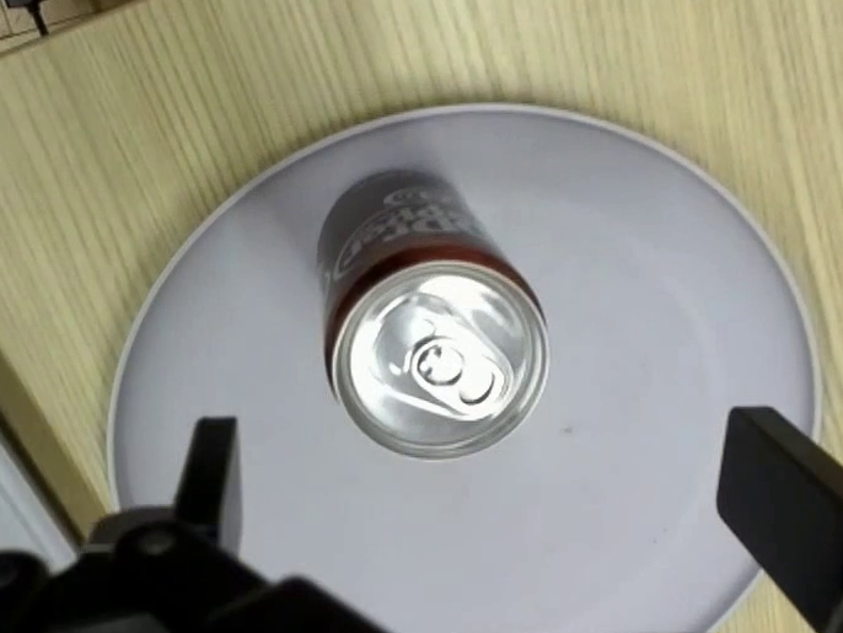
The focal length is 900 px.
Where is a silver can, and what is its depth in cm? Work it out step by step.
Pixel: (438, 354)
Edge pixels: (326, 323), (537, 303)
Span in pixels = √((537 − 326)² + (323 − 303)²) = 212 px
Physical span ≈ 5.2 cm
Distance from the camera = focal length × physical span / span in pixels = 900 × 5.2 / 212 = 22.1 cm
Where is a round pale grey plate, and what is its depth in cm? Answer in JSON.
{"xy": [553, 536], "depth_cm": 36.7}
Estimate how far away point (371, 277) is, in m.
0.221
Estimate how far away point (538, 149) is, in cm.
30.3
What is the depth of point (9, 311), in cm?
33.0
